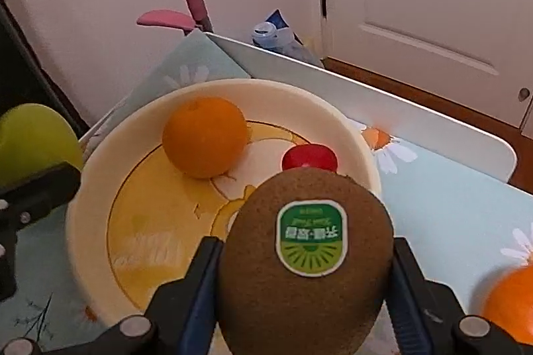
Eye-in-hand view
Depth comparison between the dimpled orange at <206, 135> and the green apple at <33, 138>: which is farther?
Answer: the dimpled orange
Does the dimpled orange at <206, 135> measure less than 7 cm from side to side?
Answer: yes
